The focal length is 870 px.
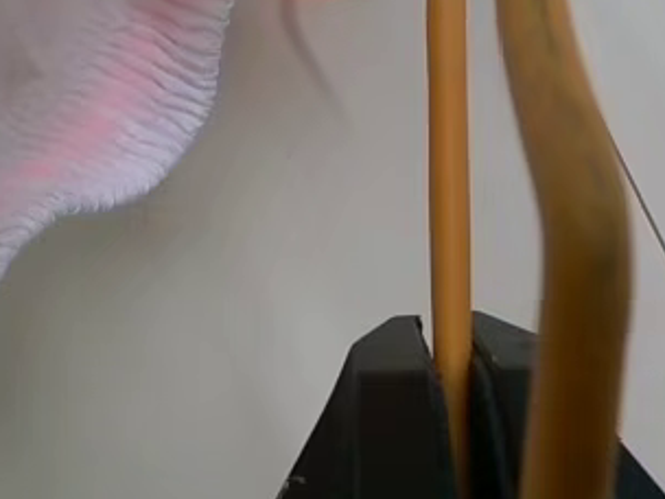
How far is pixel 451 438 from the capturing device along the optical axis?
76mm

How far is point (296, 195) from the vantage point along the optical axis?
7.87 inches

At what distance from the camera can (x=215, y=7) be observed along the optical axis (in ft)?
0.476

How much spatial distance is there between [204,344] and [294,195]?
0.042 m

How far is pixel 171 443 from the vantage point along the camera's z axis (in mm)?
171

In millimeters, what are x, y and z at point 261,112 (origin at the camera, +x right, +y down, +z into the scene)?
(-16, -32, 201)

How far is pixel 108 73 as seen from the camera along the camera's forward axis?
0.142 metres

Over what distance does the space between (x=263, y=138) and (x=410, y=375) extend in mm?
132

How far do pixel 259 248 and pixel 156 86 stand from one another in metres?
0.054

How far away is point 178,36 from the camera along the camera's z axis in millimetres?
145

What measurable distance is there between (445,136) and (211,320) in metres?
0.104

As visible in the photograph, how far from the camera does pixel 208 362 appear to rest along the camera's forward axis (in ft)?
0.583

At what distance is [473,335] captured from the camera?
8.1cm

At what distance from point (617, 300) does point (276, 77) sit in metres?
0.158

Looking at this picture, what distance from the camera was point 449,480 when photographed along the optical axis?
0.213ft

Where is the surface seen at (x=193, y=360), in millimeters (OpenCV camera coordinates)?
(-28, 23, 176)

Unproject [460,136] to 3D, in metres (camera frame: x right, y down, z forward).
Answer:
(0.013, -0.011, 0.086)
